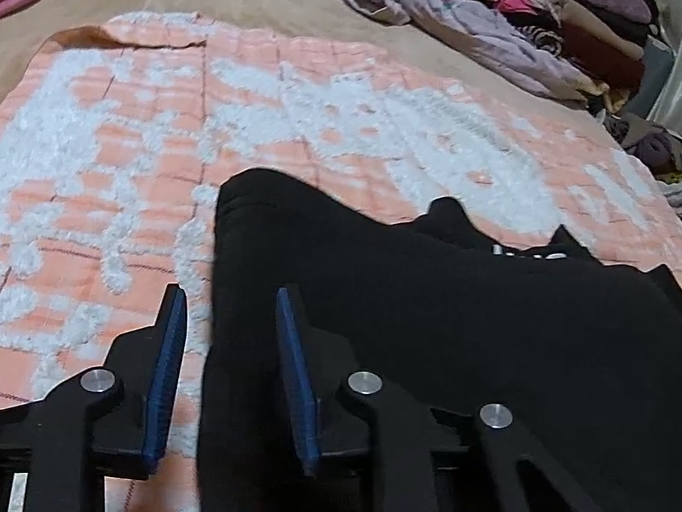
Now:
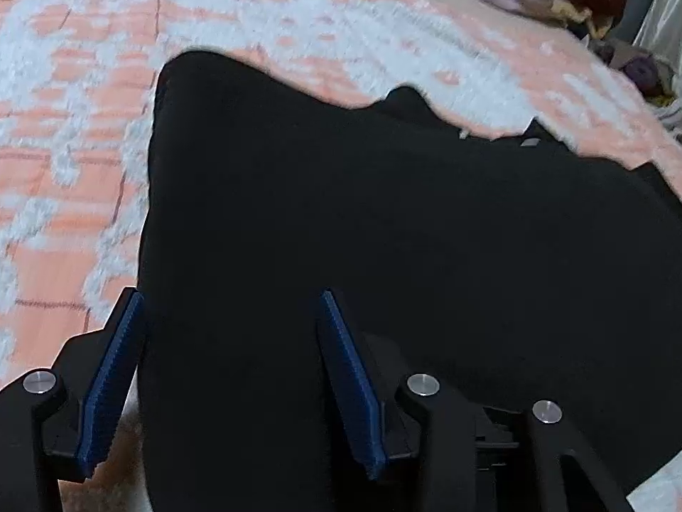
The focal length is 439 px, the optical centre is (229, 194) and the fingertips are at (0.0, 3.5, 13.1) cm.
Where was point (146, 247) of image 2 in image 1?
[210, 378]
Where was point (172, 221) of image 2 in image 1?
[239, 357]
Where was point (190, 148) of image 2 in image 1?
[253, 278]
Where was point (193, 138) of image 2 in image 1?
[261, 269]
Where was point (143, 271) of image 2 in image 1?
[207, 401]
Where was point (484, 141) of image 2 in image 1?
[516, 254]
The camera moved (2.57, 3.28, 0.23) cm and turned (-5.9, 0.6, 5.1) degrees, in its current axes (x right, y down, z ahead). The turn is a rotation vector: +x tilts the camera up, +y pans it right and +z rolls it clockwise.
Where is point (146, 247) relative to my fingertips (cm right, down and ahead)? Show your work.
In image 1: (210, 378)
Lens distortion: too large to triangulate
Estimated depth ≈ 14.7 cm
Right of the camera = (x − centre x) × depth ÷ focal length = (146 − 229) × 14.7 ÷ 439 = -2.8 cm
Down from the camera = (y − centre y) × depth ÷ focal length = (247 − 194) × 14.7 ÷ 439 = 1.8 cm
From the fingertips = (right, down, depth) − fingertips = (-2.8, 1.8, 14.7) − (0.0, 3.5, 13.1) = (-2.8, -1.7, 1.6) cm
Is that point where the fingertips would close? no
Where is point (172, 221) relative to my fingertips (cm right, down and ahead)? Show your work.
In image 1: (239, 357)
Lens distortion: too large to triangulate
Estimated depth ≈ 15.0 cm
Right of the camera = (x − centre x) × depth ÷ focal length = (172 − 229) × 15.0 ÷ 439 = -1.9 cm
Down from the camera = (y − centre y) × depth ÷ focal length = (221 − 194) × 15.0 ÷ 439 = 0.9 cm
From the fingertips = (right, down, depth) − fingertips = (-1.9, 0.9, 15.0) − (0.0, 3.5, 13.1) = (-1.9, -2.6, 1.9) cm
Is that point where the fingertips would close? no
